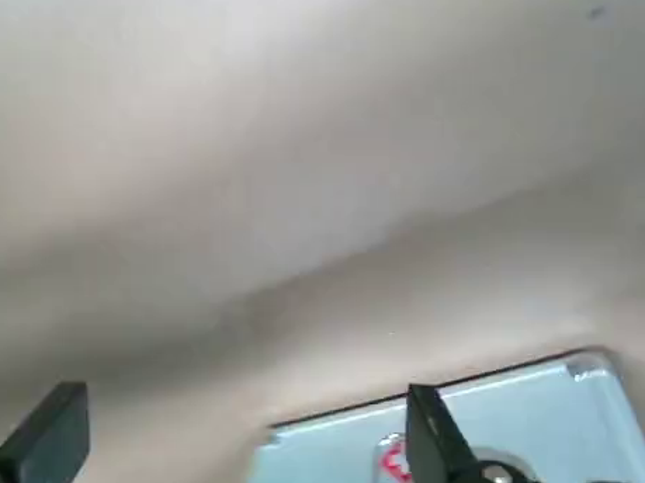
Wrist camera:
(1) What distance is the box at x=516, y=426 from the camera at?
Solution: 31.9 cm.
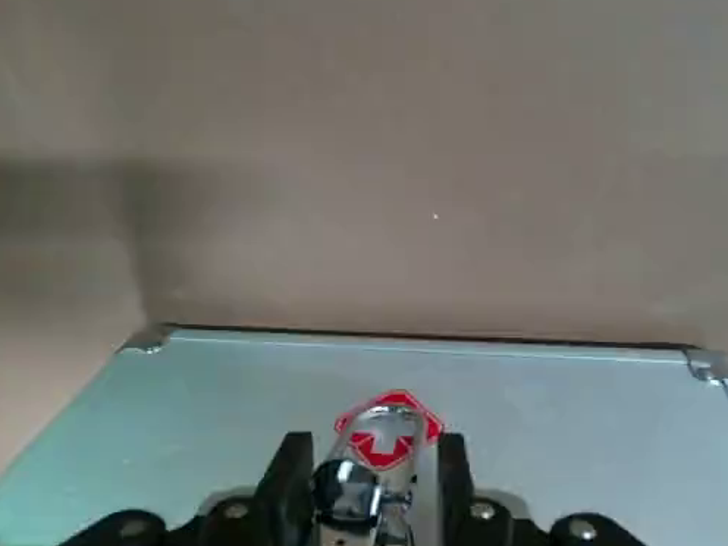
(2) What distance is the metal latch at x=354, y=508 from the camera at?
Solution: 13.1 cm.
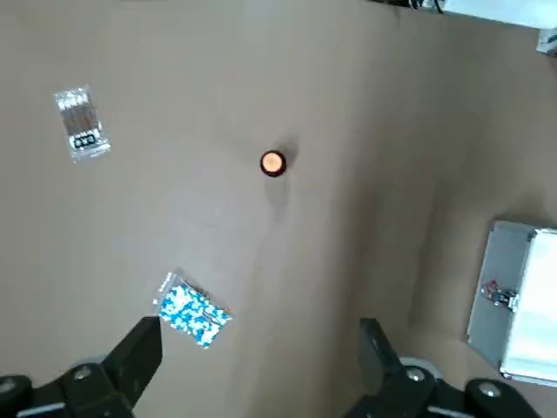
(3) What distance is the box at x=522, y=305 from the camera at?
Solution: 52.0 cm.
